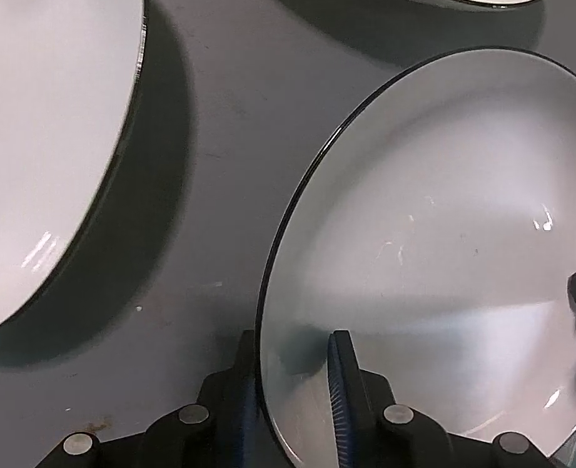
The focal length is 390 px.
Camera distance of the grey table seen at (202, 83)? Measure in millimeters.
119
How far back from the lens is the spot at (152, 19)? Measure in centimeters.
11.5
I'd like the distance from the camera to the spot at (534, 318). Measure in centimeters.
14.5
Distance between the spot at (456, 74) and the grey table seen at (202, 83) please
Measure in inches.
3.4
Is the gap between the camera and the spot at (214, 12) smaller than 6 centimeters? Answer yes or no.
no
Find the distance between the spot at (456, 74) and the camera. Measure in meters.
0.113
